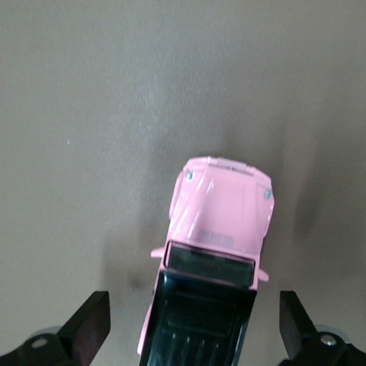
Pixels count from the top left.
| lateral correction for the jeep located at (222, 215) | right |
